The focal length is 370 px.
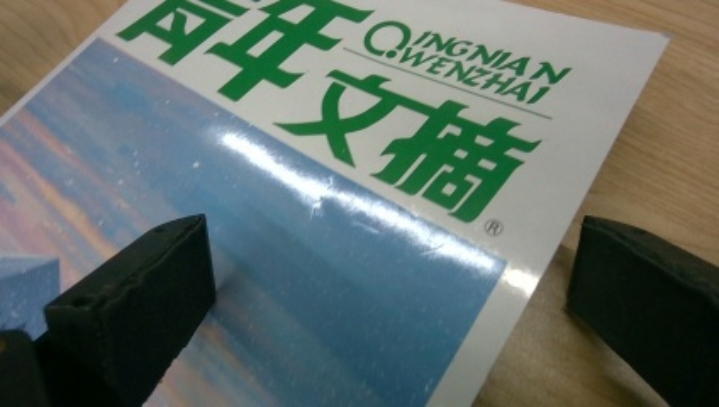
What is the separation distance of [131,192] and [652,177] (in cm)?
15.5

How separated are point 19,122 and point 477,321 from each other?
17.4 centimetres

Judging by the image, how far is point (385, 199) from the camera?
0.104 m

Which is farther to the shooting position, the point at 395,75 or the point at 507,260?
the point at 395,75

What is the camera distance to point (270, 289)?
0.317ft

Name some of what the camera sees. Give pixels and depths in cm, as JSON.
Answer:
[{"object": "cover", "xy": [323, 255], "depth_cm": 10.0}]

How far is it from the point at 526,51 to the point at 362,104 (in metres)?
0.056

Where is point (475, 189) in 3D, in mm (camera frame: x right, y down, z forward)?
(32, -4, 101)

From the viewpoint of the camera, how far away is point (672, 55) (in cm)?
11.4

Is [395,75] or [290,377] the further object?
[395,75]

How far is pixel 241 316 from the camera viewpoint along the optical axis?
0.288 ft

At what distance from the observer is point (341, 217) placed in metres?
0.104

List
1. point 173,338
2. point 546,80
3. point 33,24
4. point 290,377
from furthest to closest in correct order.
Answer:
point 33,24 > point 546,80 > point 290,377 > point 173,338

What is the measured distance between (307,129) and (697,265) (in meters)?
0.099

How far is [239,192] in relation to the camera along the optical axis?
0.112m

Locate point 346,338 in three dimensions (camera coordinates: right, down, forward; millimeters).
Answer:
(-3, 33, 91)

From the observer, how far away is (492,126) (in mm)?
109

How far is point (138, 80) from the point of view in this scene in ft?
0.455
